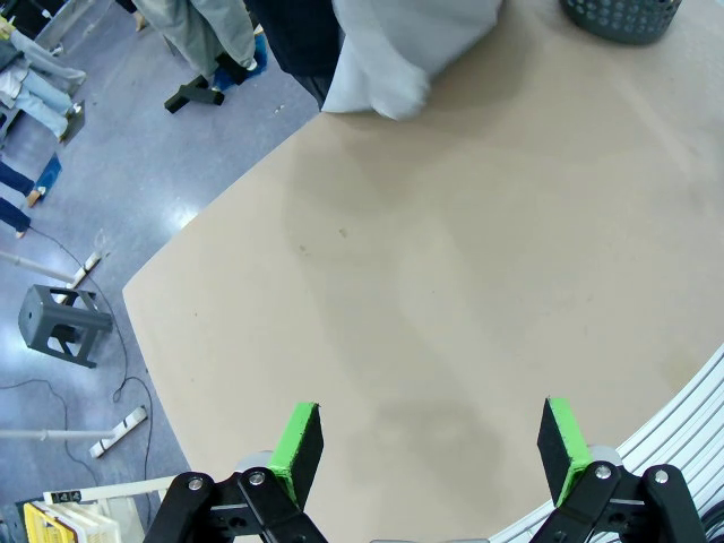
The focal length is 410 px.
Which sits in front relative to the camera, the spot at (146, 454) or the spot at (680, 440)? Use a full sentence.
Answer:
Looking at the spot at (146, 454) and the spot at (680, 440), what sits nearer the lens is the spot at (680, 440).
Work out which of the grey stool at (62, 324) and the spot at (16, 178) is closer to the camera. Use a full sentence.
Answer:
Between the grey stool at (62, 324) and the spot at (16, 178), the lens is nearest to the grey stool at (62, 324).
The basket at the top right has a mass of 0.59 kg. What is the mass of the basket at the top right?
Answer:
Its mass is 0.59 kg.
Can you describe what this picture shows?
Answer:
Two black gripper jaws with bright green pads reach over a mostly bare tan tabletop, with grey fabric and part of a dark basket at the top and people's legs, a stool and cables on the floor to the left.
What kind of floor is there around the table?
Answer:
It is a smooth, slightly shiny blue-grey floor.
How far apart are the grey stool at (62, 324) and the spot at (18, 282) in real space, point to point? No need to be exact. Use a full sentence.
Answer:
The Euclidean distance from the grey stool at (62, 324) to the spot at (18, 282) measures 1.4 m.
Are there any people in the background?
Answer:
Yes, parts of a few people can be seen at the upper left.
